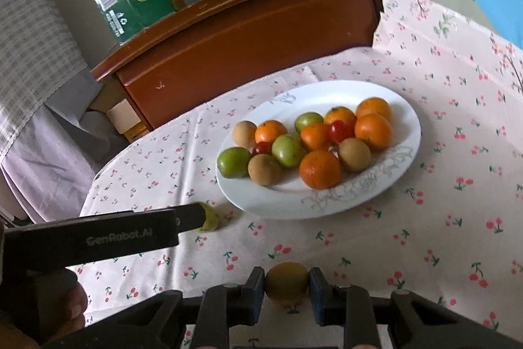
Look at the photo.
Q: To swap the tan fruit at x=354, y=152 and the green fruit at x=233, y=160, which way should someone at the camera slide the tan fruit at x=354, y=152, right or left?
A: Left.
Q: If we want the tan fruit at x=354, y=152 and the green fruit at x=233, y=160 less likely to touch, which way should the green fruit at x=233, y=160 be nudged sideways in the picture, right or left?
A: Left.
